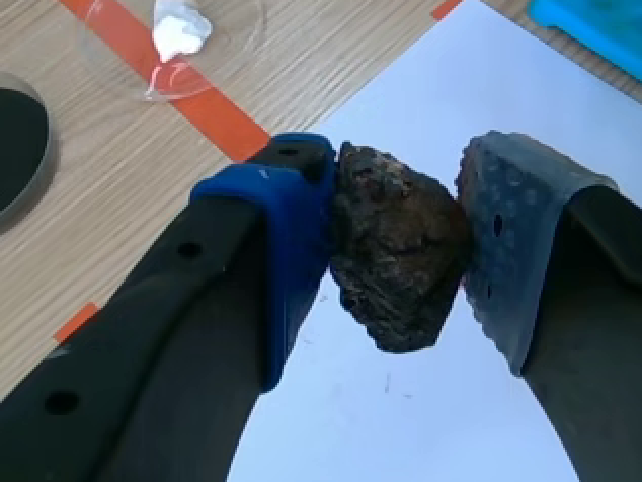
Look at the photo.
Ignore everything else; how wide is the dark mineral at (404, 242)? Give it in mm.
around 24mm
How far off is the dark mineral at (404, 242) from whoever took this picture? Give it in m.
around 0.139m
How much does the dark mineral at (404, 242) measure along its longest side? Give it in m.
around 0.035m
